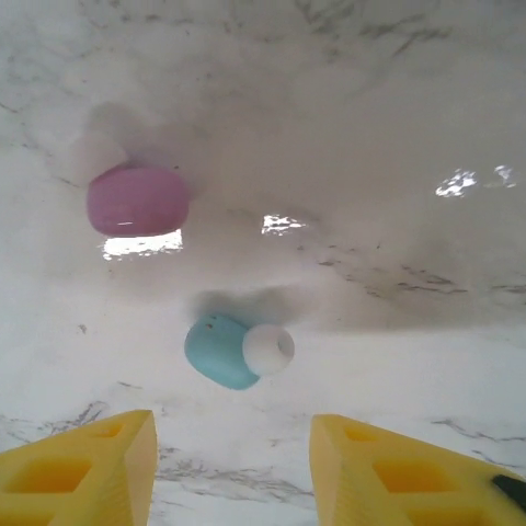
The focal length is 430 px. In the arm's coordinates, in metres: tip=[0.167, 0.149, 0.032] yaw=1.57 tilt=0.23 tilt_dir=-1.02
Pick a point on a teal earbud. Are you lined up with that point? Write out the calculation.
Teal earbud: at (221, 353)
Spot straight below the gripper: (246, 373)
Error right in the image ≈ -0.006 m
Error up in the image ≈ 0.005 m
Image right, in the arm's axes = (cos(yaw), sin(yaw)) = (cos(1.57), sin(1.57)) = (0.001, 1.000)
Image up, in the arm's axes = (-sin(yaw), cos(yaw)) = (-1.000, 0.001)
Move = error right * image right + error up * image up = -0.006 * (0.001, 1.000) + 0.005 * (-1.000, 0.001) = (-0.005, -0.006) m
Goal = tip + move = (0.167, 0.149) + (-0.005, -0.006) = (0.162, 0.143) m
Length of the move = sqrt((-0.005)^2 + (-0.006)^2) = 0.008 m
Lined up (within 0.02 m)? 0.008 < 0.02, so yes
